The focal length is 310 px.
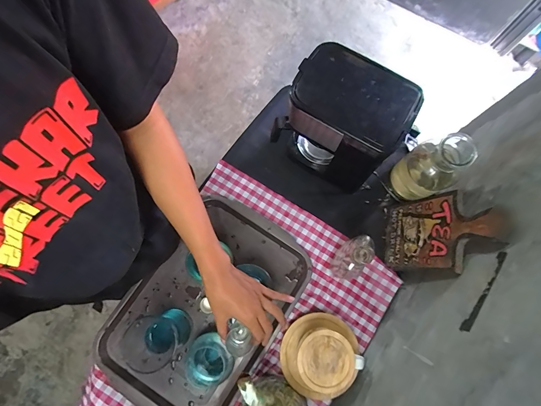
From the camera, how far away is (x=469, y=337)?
0.386 metres

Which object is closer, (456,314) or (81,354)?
(456,314)

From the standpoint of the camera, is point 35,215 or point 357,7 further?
point 357,7

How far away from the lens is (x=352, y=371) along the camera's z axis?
20.96 inches

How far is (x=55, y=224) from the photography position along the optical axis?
1.005 feet

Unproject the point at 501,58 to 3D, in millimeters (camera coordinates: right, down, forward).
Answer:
(1386, -861, 1776)

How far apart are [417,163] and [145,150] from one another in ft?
1.790

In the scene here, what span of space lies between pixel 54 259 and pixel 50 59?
206 millimetres

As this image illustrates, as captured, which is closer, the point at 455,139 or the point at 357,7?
the point at 455,139

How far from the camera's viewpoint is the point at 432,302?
0.526 m

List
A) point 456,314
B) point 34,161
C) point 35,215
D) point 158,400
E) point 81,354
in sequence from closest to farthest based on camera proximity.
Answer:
1. point 34,161
2. point 35,215
3. point 456,314
4. point 158,400
5. point 81,354

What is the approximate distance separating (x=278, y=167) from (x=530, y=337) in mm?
532

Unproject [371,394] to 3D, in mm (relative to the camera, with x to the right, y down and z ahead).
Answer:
(176, 334, 526)

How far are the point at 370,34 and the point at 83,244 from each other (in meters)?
1.803

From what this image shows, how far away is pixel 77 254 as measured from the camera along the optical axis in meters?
0.351

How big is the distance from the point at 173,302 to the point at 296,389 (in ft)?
1.002

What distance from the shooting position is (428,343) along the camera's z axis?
0.459 meters

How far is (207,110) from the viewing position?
153.4cm

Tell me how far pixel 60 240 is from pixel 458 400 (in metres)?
0.468

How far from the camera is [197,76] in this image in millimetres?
1583

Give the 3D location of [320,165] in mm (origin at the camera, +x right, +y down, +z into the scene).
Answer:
(114, -85, 688)

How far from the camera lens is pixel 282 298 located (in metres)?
0.536

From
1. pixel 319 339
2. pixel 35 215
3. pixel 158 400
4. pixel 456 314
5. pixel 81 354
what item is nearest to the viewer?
pixel 35 215
